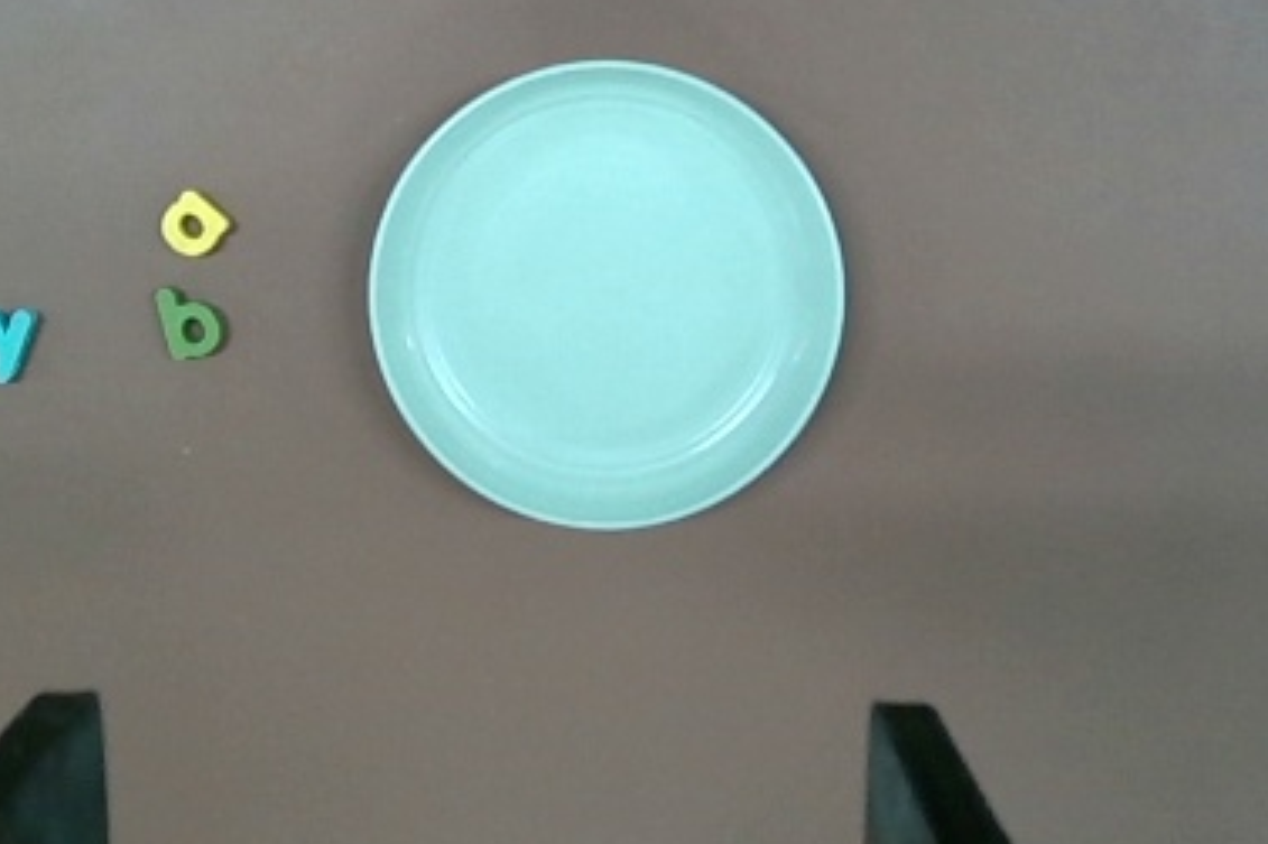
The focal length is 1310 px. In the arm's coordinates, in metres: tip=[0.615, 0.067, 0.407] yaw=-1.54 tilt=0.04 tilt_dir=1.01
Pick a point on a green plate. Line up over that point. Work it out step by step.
Green plate: pixel (607, 297)
Where the gripper would land: (581, 307)
Gap right in the picture ≈ 0.011 m
Gap up in the picture ≈ 0.004 m
Picture right, in the arm's axes = (cos(yaw), sin(yaw)) = (cos(-1.54), sin(-1.54)) = (0.031, -1.000)
Picture up, in the arm's axes = (-sin(yaw), cos(yaw)) = (1.000, 0.031)
Move = gap right × picture right + gap up × picture up = 0.011 × (0.031, -1.000) + 0.004 × (1.000, 0.031) = (0.004, -0.011) m
Target = tip + move = (0.615, 0.067) + (0.004, -0.011) = (0.619, 0.056) m
Distance to move = √(0.004² + (-0.011)²) = 0.012 m
Lined up already (within 0.02 m)? 0.012 < 0.02, so yes
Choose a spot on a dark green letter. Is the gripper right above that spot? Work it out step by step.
Dark green letter: pixel (196, 327)
Where the gripper would land: (581, 307)
Gap right in the picture ≈ -0.171 m
Gap up in the picture ≈ -0.009 m
Picture right, in the arm's axes = (cos(yaw), sin(yaw)) = (cos(-1.54), sin(-1.54)) = (0.031, -1.000)
Picture up, in the arm's axes = (-sin(yaw), cos(yaw)) = (1.000, 0.031)
Move = gap right × picture right + gap up × picture up = -0.171 × (0.031, -1.000) + (-0.009) × (1.000, 0.031) = (-0.014, 0.171) m
Target = tip + move = (0.615, 0.067) + (-0.014, 0.171) = (0.601, 0.238) m
Distance to move = √((-0.014)² + 0.171²) = 0.172 m
Lined up (within 0.02 m)? 0.172 ≥ 0.02, so no
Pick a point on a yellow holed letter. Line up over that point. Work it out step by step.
Yellow holed letter: pixel (196, 230)
Where the gripper would land: (581, 307)
Gap right in the picture ≈ -0.169 m
Gap up in the picture ≈ 0.035 m
Picture right, in the arm's axes = (cos(yaw), sin(yaw)) = (cos(-1.54), sin(-1.54)) = (0.031, -1.000)
Picture up, in the arm's axes = (-sin(yaw), cos(yaw)) = (1.000, 0.031)
Move = gap right × picture right + gap up × picture up = -0.169 × (0.031, -1.000) + 0.035 × (1.000, 0.031) = (0.030, 0.170) m
Target = tip + move = (0.615, 0.067) + (0.030, 0.170) = (0.645, 0.237) m
Distance to move = √(0.030² + 0.170²) = 0.173 m
Lined up already (within 0.02 m)? 0.173 ≥ 0.02, so no
